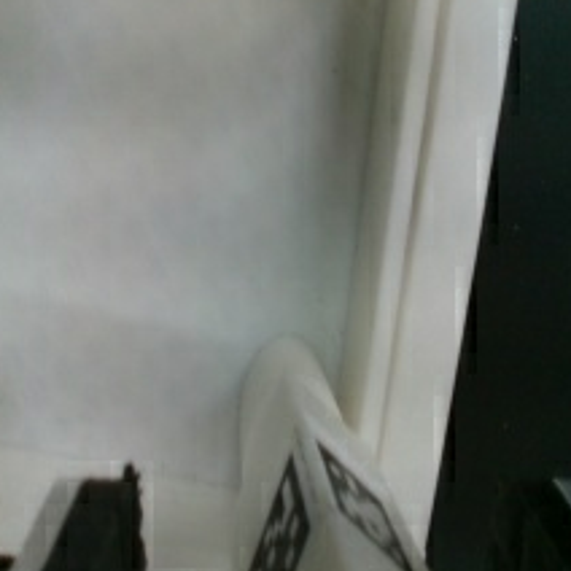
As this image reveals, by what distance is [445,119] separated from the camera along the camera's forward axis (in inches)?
5.01

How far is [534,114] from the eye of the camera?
0.163m

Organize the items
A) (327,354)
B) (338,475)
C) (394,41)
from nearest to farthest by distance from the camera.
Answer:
1. (338,475)
2. (394,41)
3. (327,354)

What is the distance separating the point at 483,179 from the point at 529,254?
0.054 m

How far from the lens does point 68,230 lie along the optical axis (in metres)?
0.137

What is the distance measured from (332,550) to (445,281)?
7.5cm

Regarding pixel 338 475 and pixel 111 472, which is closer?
pixel 338 475

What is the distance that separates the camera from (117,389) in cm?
14.6

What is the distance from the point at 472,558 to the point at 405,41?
0.127 m

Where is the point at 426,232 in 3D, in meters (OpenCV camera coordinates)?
(0.043, -0.009, 0.130)

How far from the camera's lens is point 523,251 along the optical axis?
0.169 metres

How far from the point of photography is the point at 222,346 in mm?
150

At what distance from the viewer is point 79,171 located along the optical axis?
0.136m

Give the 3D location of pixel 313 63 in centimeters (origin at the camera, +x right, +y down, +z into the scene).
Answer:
(1.0, -4.2, 14.4)

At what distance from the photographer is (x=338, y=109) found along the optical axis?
0.147 meters

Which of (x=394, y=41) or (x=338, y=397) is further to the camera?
(x=338, y=397)

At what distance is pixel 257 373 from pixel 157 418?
36mm

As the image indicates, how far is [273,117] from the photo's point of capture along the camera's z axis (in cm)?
14.4

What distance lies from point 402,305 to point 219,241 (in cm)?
6.2

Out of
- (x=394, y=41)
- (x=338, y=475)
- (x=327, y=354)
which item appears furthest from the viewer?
(x=327, y=354)

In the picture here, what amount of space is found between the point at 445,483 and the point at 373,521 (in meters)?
0.097

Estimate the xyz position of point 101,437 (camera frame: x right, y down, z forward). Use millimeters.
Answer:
(-63, 29, 147)
